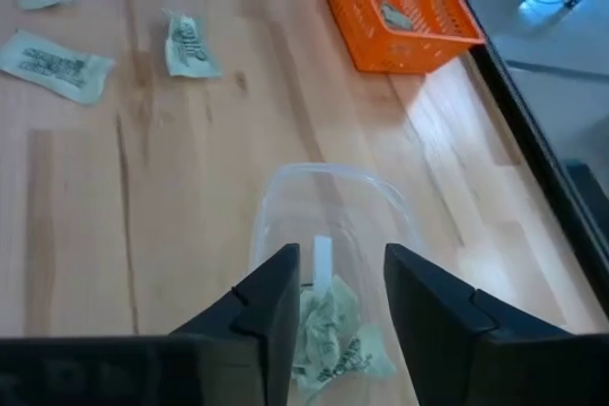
**Question:** Along the camera's axes (x right, y up, z backward), how many mm is the pale green crinkly packet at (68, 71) from the gripper's fingertips in x, in y, and in z? Make each value positive if it lies on that axis's positive side of the fingertips.
**Answer:** (-160, 96, -109)

